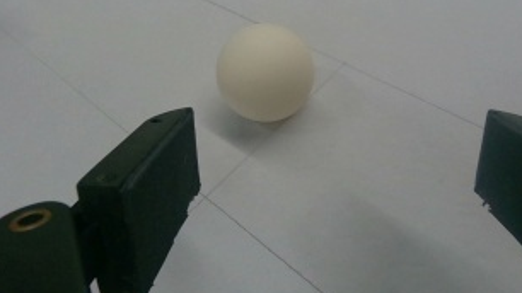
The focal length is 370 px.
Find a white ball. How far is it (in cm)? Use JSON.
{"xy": [265, 68], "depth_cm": 14.0}
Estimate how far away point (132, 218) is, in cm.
6.4
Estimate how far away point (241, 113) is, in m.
0.151
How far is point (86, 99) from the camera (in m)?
0.179
